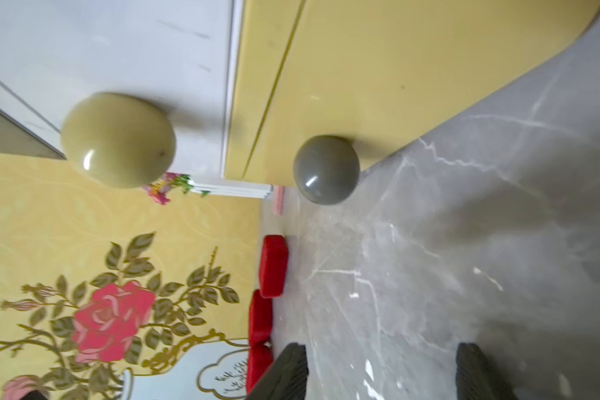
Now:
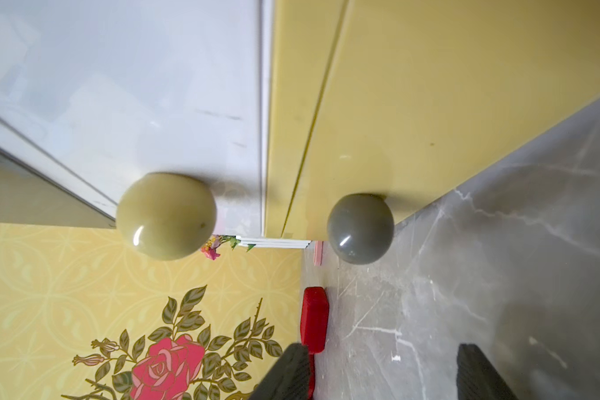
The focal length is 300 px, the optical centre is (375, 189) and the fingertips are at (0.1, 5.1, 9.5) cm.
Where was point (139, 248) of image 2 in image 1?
[91, 173]
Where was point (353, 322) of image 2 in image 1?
[313, 266]
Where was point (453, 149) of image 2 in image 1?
[421, 96]
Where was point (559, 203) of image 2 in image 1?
[511, 152]
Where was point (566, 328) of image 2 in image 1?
[504, 259]
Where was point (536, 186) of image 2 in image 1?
[493, 136]
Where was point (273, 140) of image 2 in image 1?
[242, 66]
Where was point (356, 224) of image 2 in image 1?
[323, 165]
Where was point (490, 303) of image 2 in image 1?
[443, 242]
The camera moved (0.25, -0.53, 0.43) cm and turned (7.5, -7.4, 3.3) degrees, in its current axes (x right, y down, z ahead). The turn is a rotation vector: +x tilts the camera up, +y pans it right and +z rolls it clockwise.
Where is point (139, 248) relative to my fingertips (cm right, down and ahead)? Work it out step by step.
Same point in image 1: (91, 173)
Lens distortion: small, but non-square pixels can throw off triangulation
Depth by eye ≈ 9.7 cm
Right of the camera = (x − centre x) × depth / focal length = (139 − 375) × 9.7 / 300 = -7.6 cm
Down from the camera = (y − centre y) × depth / focal length = (248 − 189) × 9.7 / 300 = 1.9 cm
Offset = (right, down, depth) − fingertips = (-7.6, 1.9, 9.7) − (0.1, 5.1, 9.5) = (-7.7, -3.2, 0.2) cm
Would the fingertips close on that exact spot? no
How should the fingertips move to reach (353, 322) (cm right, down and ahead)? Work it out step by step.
Same point in image 1: (313, 266)
Lens distortion: small, but non-square pixels can throw off triangulation
Depth by eye ≈ 23.7 cm
Right of the camera ≈ -1.7 cm
Down from the camera ≈ 9.9 cm
Offset = (right, down, depth) − fingertips = (-1.7, 9.9, 23.7) − (0.1, 5.1, 9.5) = (-1.8, 4.8, 14.2) cm
Would the fingertips close on that exact spot? no
